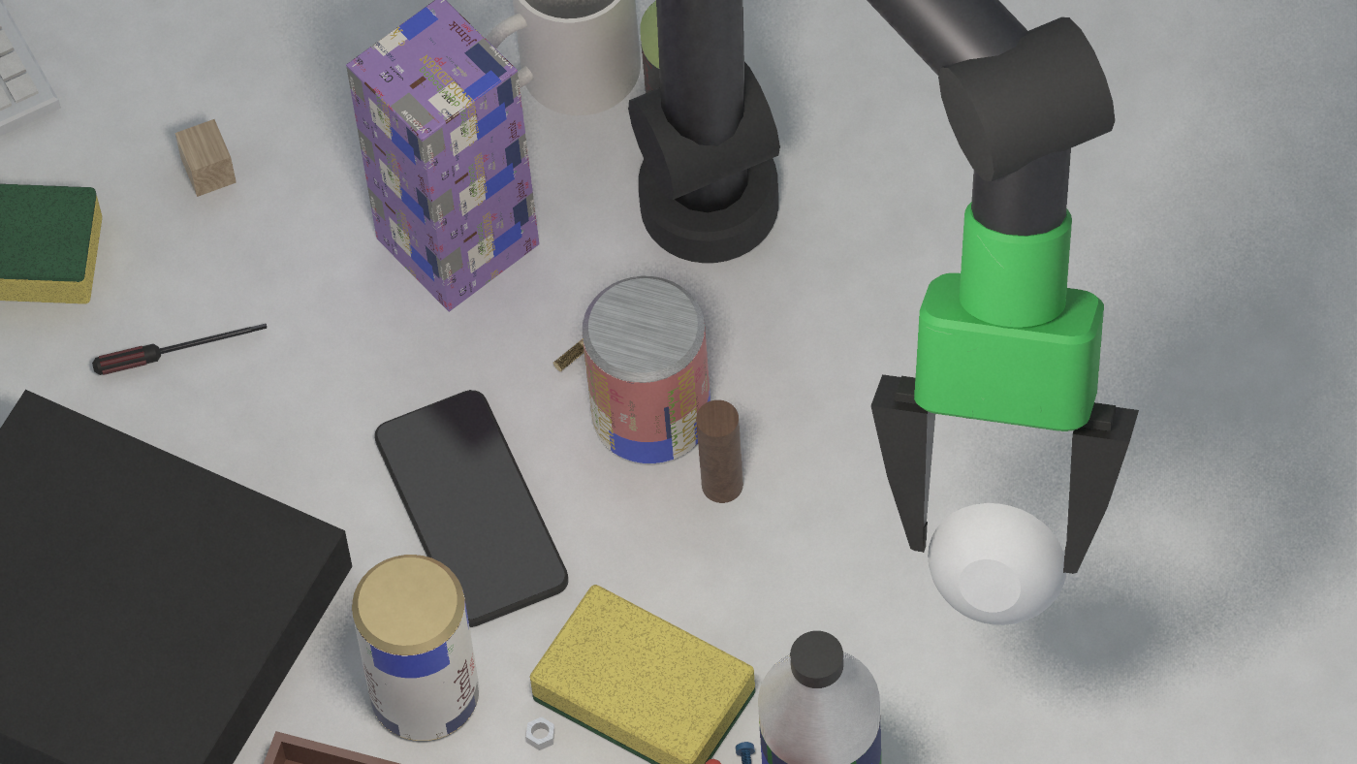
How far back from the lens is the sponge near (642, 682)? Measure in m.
3.25 m
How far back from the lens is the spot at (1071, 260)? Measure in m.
3.42 m
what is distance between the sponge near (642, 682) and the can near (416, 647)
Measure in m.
0.16 m
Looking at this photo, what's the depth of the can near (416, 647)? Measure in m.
3.17 m
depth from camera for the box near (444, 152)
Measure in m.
3.27 m
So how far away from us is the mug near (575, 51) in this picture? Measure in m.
3.42 m
